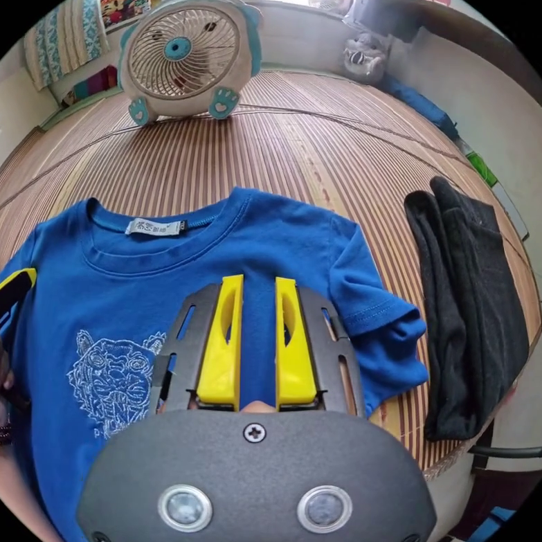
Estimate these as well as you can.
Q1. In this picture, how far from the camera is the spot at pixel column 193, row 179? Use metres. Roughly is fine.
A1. Roughly 0.26 m from the viewpoint.

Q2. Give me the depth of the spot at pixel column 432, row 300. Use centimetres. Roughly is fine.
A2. That's 20 cm.

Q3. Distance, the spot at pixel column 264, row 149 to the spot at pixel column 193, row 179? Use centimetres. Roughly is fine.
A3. They're about 14 cm apart.

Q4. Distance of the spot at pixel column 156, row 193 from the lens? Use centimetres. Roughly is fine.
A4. Looks like 24 cm.

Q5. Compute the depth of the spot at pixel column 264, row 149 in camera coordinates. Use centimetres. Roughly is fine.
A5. Close to 31 cm.

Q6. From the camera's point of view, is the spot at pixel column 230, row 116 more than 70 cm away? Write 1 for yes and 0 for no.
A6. 0

